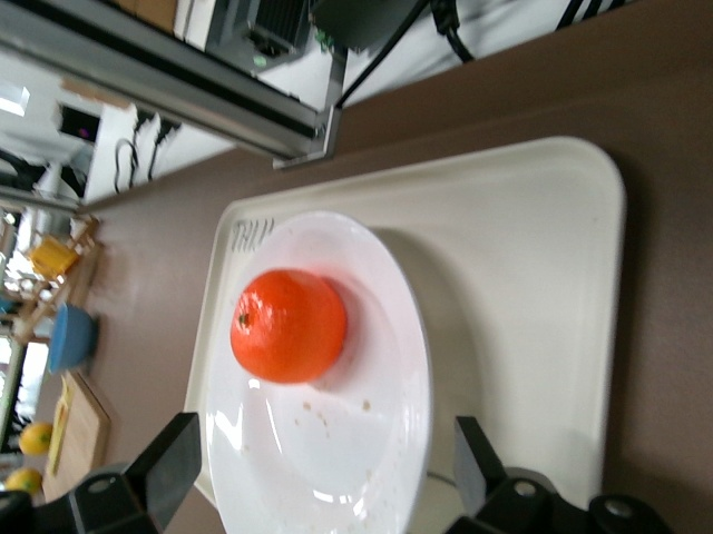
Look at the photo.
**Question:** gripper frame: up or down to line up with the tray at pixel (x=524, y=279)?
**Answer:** Up.

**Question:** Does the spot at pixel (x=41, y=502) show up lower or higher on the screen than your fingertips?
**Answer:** Lower.

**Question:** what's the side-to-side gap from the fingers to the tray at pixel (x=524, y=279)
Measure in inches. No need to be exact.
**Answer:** 3 in right.

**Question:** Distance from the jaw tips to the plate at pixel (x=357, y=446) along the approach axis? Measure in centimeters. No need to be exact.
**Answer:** About 9 cm.

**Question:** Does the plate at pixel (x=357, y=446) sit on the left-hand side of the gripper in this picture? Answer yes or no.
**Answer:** No.

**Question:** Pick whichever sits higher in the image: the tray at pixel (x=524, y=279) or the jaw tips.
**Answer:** The tray at pixel (x=524, y=279).

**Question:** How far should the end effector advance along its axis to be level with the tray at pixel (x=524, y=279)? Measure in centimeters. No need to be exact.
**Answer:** About 4 cm.

